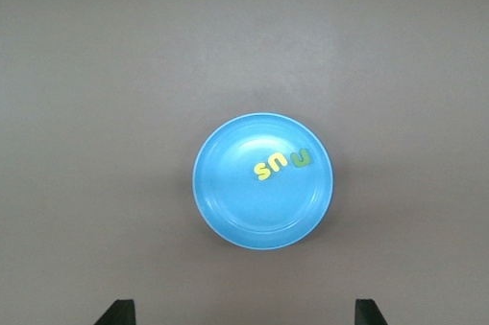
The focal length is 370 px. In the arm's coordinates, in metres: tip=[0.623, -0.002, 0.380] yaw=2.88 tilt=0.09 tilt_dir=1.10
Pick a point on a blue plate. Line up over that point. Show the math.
Blue plate: pixel (263, 173)
Where the gripper would land: (267, 164)
Error right in the picture ~ -0.006 m
Error up in the picture ~ -0.012 m
Picture right, in the arm's axes = (cos(yaw), sin(yaw)) = (cos(2.88), sin(2.88)) = (-0.966, 0.259)
Picture up, in the arm's axes = (-sin(yaw), cos(yaw)) = (-0.259, -0.966)
Move = error right * picture right + error up * picture up = -0.006 * (-0.966, 0.259) + (-0.012) * (-0.259, -0.966) = (0.009, 0.010) m
Target = tip + move = (0.623, -0.002) + (0.009, 0.010) = (0.632, 0.008) m
Distance to move = sqrt(0.009**2 + 0.010**2) = 0.013 m
Lined up to begin with (within 0.02 m)? 0.013 < 0.02, so yes
